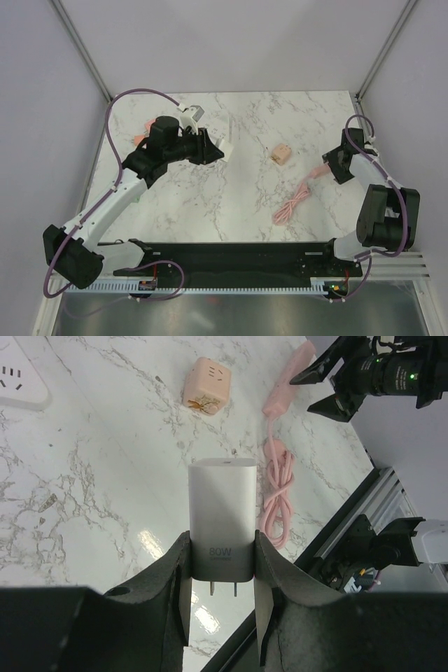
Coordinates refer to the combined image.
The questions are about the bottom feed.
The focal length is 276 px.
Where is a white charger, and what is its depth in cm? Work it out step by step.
Pixel: (222, 504)
Edges: (190, 520), (255, 520)
Size in pixels = 255 - 190 = 65 px
True size: about 3.0 cm
Distance from the camera = focal length * true size / size in pixels = 276 * 3.0 / 65 = 12.7 cm
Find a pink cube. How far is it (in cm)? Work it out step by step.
Pixel: (205, 384)
Edges: (199, 411), (217, 363)
Size in pixels = sqrt((217 - 199)^2 + (411 - 363)^2) = 51 px
True size: about 7.6 cm
Distance from the camera = focal length * true size / size in pixels = 276 * 7.6 / 51 = 41.1 cm
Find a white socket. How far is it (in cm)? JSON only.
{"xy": [17, 378], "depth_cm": 29.6}
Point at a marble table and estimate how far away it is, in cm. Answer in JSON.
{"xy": [105, 476], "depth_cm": 35.8}
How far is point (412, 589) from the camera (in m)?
0.683
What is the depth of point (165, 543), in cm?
38.5
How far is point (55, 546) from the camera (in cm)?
31.7
